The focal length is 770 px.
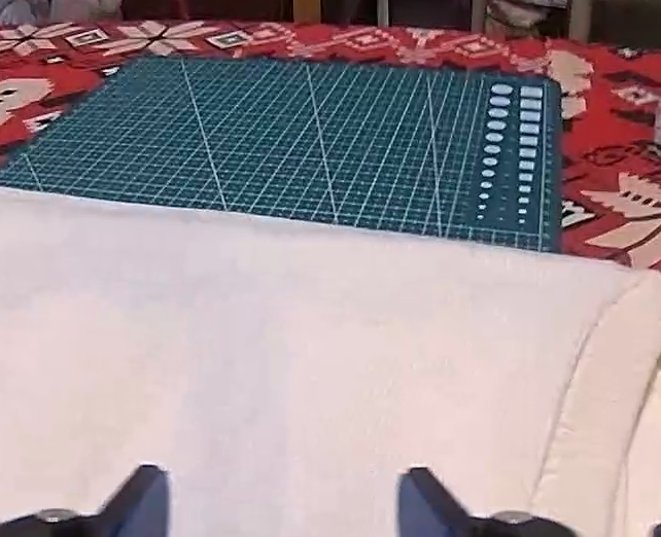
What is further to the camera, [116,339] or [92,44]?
[92,44]

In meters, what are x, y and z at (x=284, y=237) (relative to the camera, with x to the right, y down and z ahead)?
(-0.018, -0.013, 0.304)

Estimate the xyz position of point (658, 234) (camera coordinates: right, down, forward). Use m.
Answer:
(0.149, -0.016, 0.325)

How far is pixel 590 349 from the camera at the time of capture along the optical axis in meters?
0.239

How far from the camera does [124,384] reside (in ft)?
0.788

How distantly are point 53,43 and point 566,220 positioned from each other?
45.8 cm

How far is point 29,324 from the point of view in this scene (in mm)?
266

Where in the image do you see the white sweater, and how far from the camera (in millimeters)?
(209,360), 248 millimeters

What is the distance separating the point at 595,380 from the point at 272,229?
143 millimetres

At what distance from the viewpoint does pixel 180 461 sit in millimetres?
216

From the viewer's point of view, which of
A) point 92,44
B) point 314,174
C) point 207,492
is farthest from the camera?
point 92,44

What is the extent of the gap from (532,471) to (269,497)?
0.075m

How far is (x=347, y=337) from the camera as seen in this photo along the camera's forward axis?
9.95 inches

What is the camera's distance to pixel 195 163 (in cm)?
39.5

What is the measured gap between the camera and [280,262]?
0.952 feet

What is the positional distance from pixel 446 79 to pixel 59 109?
0.829 ft

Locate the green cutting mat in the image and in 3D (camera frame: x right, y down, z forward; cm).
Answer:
[312,135], at (-1.0, -7.3, 41.8)

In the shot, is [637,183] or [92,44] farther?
[92,44]

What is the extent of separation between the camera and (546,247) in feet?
1.054
